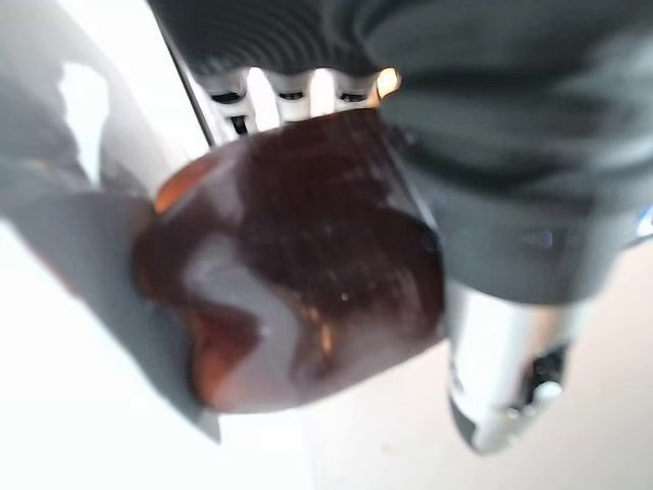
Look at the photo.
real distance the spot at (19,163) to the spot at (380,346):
0.095 m.
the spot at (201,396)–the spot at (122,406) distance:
0.032 m.
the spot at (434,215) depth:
0.062 m.
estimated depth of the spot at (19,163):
0.074 m.
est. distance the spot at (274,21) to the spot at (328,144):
0.026 m.
